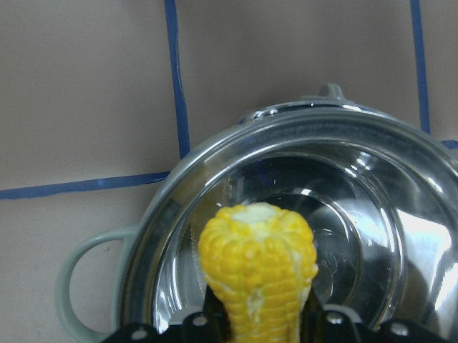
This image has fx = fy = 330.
1. Is the fingertip distance to the corn at 257,265 shorter than 6.3 cm? Yes or no?
Yes.
